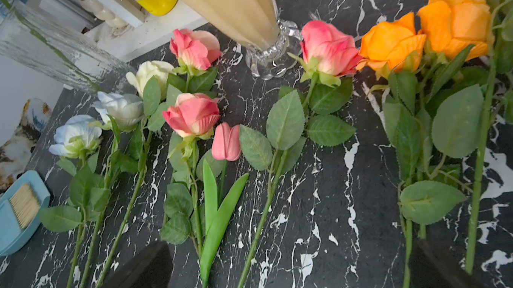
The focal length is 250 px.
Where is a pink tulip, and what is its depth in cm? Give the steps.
Pixel: (227, 146)
Edges: (226, 123), (226, 159)
Size in the image = 159 − 123 = 36 px
Actual size ≈ 4.3 cm
Depth = focal length × actual size ÷ size in the image = 250 × 4.3 ÷ 36 = 29.9 cm
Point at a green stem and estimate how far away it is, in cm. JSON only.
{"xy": [272, 184], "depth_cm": 28.0}
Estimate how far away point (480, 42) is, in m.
0.23
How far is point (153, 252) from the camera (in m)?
0.08
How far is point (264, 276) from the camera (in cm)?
26.6
